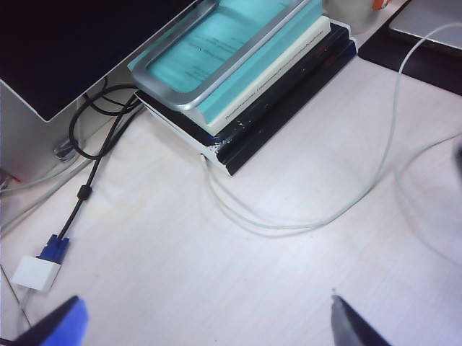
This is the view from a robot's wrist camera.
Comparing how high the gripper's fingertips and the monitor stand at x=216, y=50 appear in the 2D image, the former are lower.
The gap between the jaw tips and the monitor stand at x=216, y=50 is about 44 centimeters.
